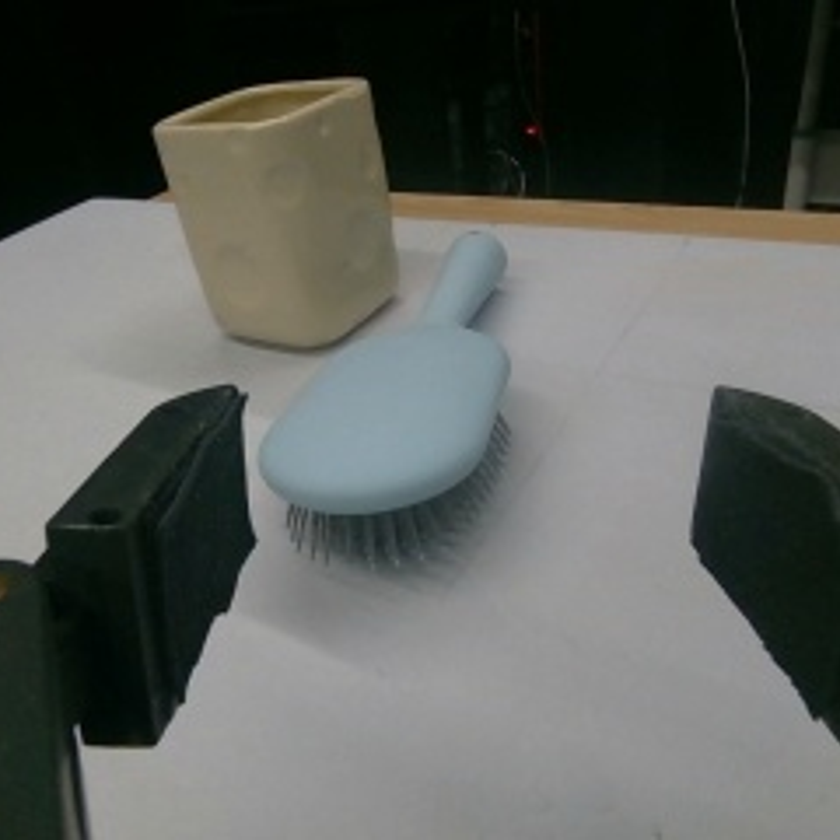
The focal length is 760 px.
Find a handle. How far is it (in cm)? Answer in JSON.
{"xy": [470, 271], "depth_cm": 36.0}
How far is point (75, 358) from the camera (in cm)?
39.5
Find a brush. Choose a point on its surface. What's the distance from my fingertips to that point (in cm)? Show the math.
Where the fingertips would meet: at (471, 463), depth ~ 11.2 cm
Brush: at (390, 439), depth ~ 21.8 cm
Forward = object depth - fingertip depth = 21.8 - 11.2 = 10.6 cm
Right of the fingertips ~ -1.5 cm
Down from the fingertips ~ -0.1 cm
Total distance = sqrt(forward**2 + right**2 + down**2) = sqrt(10.6**2 + (-1.5)**2 + (-0.1)**2) = 10.7 cm
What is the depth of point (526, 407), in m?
0.302
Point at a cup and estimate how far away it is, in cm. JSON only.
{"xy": [271, 152], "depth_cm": 30.9}
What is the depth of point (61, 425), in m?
0.341
